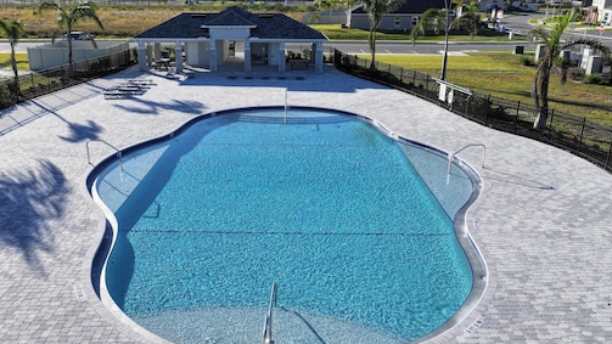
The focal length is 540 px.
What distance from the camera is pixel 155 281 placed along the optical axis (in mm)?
12382

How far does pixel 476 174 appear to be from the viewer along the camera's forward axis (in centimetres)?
1861

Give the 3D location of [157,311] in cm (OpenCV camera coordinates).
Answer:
(-316, 298, 1129)

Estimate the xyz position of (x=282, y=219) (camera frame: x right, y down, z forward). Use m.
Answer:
(-0.68, 1.39, 15.68)

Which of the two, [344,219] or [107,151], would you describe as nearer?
[344,219]

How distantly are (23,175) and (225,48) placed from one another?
28.0 metres

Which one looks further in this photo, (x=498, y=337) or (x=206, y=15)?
(x=206, y=15)

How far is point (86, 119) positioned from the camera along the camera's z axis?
24038 millimetres

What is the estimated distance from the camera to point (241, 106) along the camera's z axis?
90.0ft

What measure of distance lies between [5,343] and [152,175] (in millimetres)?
9944

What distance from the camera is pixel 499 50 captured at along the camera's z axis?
55.1 m

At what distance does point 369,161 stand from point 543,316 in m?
11.1

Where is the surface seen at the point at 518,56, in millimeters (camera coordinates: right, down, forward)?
(19126, -10418, 49093)

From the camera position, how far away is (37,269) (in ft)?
38.0

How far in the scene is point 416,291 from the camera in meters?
12.6

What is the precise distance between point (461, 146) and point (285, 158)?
698 cm

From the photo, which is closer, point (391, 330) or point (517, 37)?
point (391, 330)

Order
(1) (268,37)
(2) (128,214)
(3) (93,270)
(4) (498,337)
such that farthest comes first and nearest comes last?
(1) (268,37), (2) (128,214), (3) (93,270), (4) (498,337)

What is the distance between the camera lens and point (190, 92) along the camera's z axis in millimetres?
30513

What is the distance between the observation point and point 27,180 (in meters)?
16.7

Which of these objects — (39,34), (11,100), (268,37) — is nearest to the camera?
(11,100)

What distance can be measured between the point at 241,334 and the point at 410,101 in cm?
2110

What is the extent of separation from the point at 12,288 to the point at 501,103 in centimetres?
2337
